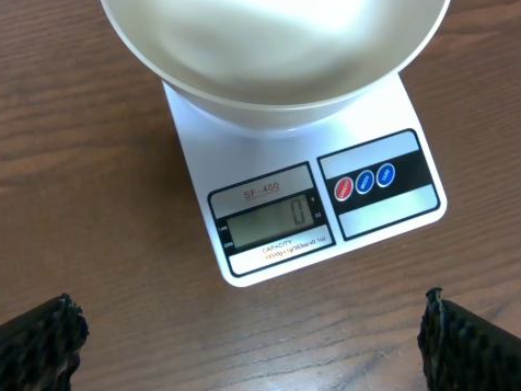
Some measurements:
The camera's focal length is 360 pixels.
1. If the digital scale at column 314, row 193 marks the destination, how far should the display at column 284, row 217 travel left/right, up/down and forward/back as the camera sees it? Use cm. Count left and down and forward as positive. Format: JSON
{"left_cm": -1.9, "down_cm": -1.5, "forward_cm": 0.2}
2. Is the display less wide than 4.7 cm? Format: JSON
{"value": true}
